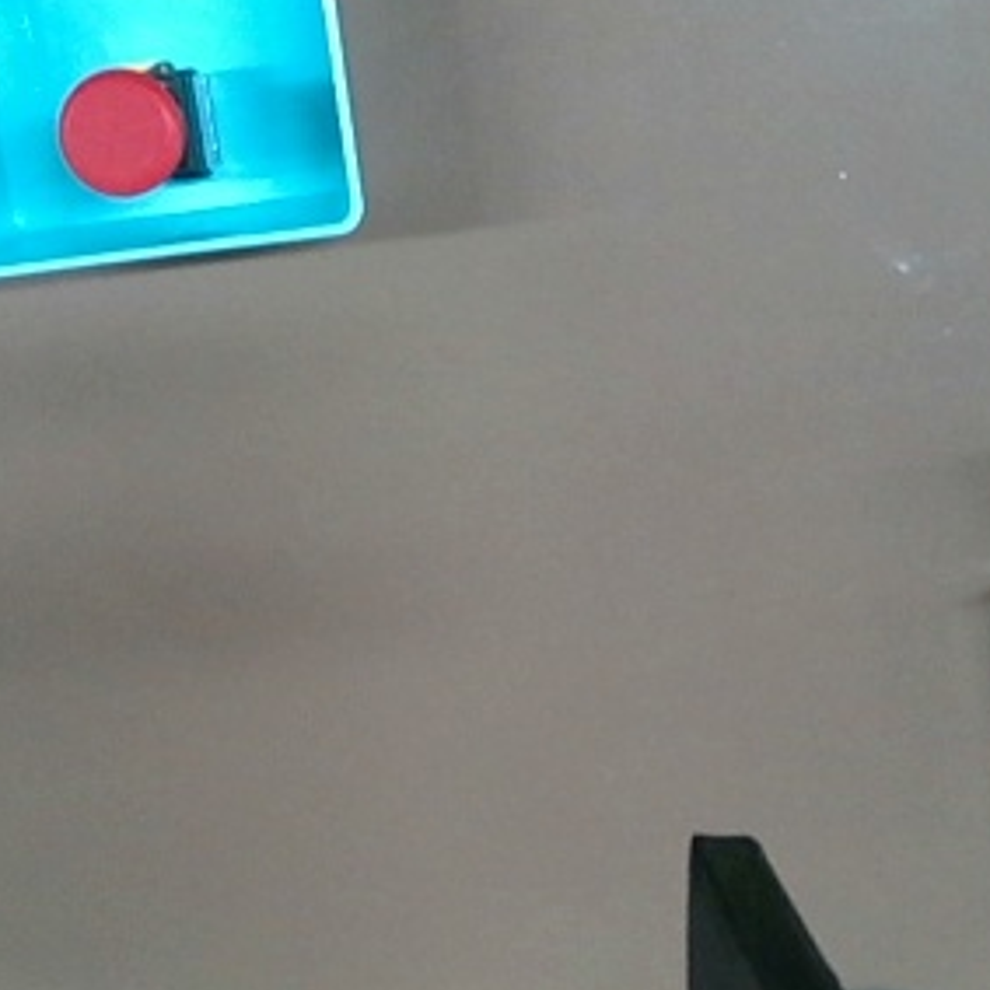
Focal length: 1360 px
### If the camera pans right, will the button located at (120, 134) drift toward the middle of the frame?
A) yes B) no
B)

### Is the button located at (120, 134) most distant from the left or right edge of the photo?
A) left B) right
B)

